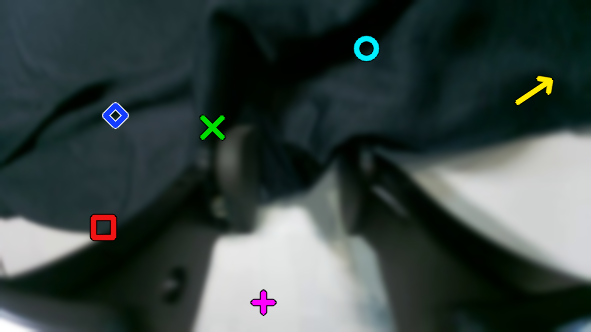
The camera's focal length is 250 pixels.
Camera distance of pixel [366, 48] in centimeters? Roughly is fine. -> 10 centimeters
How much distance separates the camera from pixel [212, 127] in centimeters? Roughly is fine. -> 12 centimeters
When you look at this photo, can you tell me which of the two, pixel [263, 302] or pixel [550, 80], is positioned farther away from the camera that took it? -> pixel [263, 302]
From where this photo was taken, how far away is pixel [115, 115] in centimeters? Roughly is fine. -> 17 centimeters
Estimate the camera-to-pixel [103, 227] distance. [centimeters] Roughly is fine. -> 19 centimeters
